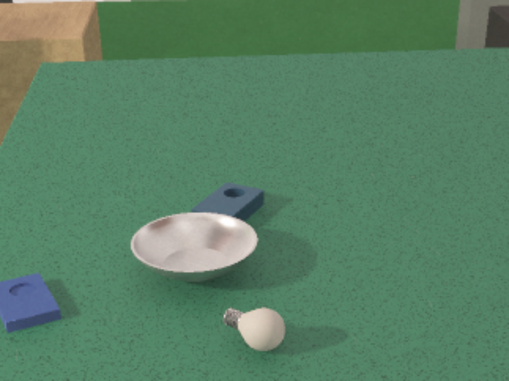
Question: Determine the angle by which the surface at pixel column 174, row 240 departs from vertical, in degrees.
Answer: 52 deg

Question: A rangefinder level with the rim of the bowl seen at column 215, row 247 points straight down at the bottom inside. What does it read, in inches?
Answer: 1 inch

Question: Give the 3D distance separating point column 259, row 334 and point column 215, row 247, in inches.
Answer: 7 inches

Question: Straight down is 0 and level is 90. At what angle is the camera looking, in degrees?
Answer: 65 deg

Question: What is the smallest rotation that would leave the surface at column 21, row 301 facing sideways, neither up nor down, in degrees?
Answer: 85 deg

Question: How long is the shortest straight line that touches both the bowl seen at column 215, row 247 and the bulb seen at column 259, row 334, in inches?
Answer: 2 inches

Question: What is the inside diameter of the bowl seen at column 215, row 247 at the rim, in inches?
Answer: 4 inches

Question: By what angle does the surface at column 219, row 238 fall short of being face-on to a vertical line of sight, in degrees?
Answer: 38 deg

